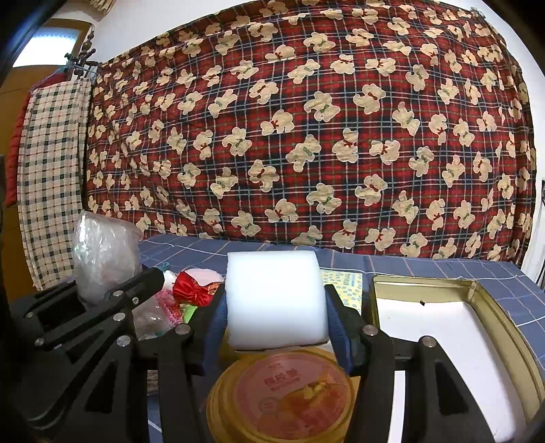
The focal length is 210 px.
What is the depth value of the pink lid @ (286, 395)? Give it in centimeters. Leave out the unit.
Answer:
10.7
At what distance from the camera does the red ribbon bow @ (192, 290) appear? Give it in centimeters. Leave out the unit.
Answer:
22.7
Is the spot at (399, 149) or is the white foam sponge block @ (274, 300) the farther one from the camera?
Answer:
spot at (399, 149)
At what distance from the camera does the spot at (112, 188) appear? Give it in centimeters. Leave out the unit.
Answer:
63.2
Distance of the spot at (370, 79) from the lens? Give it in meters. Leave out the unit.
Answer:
0.326
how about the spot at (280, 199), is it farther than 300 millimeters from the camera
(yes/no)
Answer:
yes
